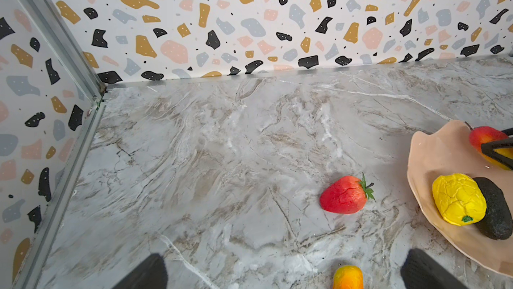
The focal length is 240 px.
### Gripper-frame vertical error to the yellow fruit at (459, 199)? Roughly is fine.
Move the gripper 16 centimeters down.

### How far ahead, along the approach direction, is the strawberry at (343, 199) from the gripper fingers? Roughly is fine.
Estimated 23 centimeters.

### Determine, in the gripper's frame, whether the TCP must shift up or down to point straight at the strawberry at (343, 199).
The gripper should go down.

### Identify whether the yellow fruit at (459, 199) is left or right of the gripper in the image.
Looks like right.

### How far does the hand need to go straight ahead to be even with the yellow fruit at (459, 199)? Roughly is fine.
Around 21 centimeters forward.

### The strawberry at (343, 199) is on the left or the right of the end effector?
Right, I think.

